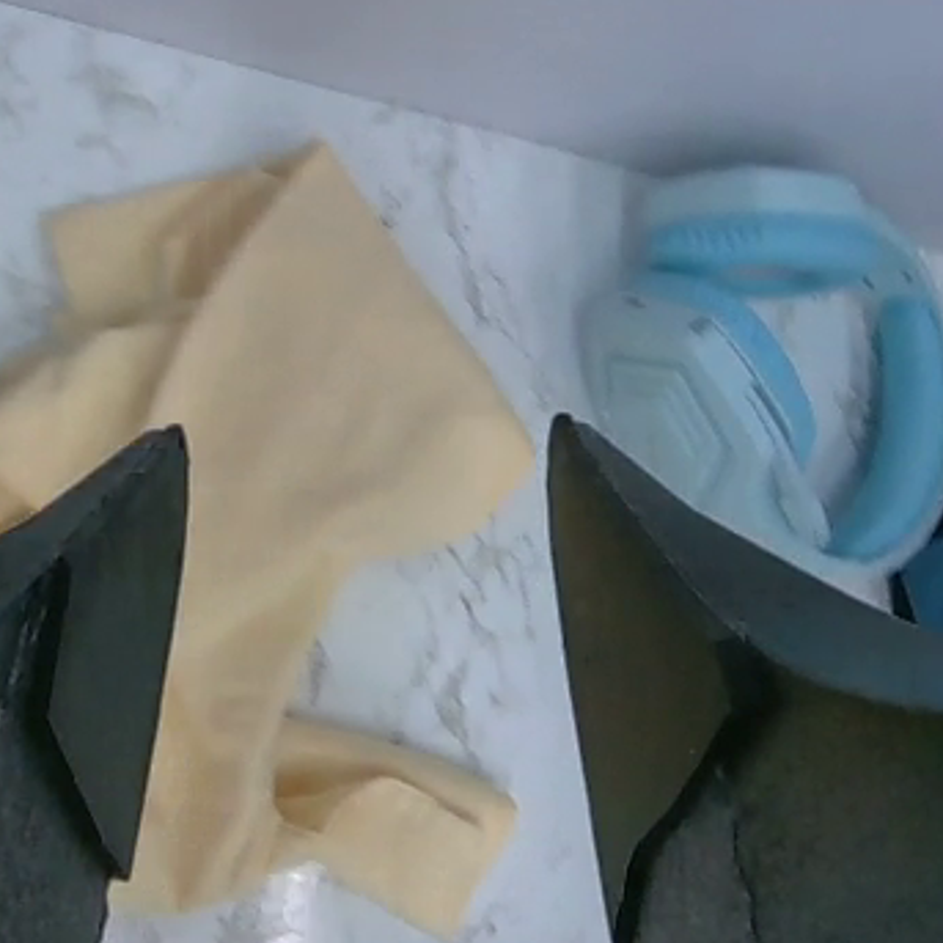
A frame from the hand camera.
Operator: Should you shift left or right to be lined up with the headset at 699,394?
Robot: right
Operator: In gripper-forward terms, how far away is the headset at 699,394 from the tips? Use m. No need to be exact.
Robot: 0.18
